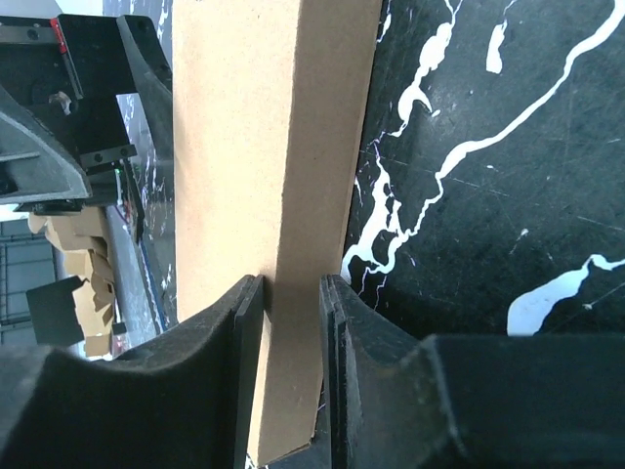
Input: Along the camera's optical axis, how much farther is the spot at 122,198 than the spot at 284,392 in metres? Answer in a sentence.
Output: In this image, the spot at 122,198 is behind the spot at 284,392 by roughly 0.422 metres.
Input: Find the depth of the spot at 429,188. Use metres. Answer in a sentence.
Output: The camera sees the spot at 429,188 at a depth of 0.116 metres.
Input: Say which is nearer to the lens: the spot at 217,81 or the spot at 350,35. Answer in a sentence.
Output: Between the spot at 217,81 and the spot at 350,35, the one more in the foreground is the spot at 350,35.
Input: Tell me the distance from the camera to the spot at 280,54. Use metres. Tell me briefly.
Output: The spot at 280,54 sits 0.119 metres from the camera.
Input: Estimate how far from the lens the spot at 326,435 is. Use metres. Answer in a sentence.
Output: The estimated depth of the spot at 326,435 from the camera is 0.181 metres.
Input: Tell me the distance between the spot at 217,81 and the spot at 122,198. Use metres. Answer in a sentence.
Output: From the spot at 217,81 to the spot at 122,198 it is 0.492 metres.
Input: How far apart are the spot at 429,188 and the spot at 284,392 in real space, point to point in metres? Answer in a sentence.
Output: The spot at 284,392 lies at a distance from the spot at 429,188 of about 0.103 metres.
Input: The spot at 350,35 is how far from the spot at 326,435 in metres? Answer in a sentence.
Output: The segment joining the spot at 326,435 and the spot at 350,35 has a length of 0.168 metres.
